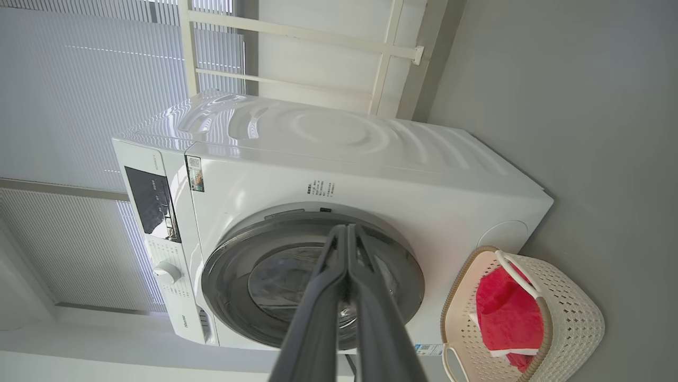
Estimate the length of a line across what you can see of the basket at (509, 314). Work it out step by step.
Real size ≈ 28.4 cm
Opposite edges: (442, 314), (601, 314)
Size in the image = 601 − 442 = 159 px
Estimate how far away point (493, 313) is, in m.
0.452
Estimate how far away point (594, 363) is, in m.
0.373
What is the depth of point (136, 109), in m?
1.196
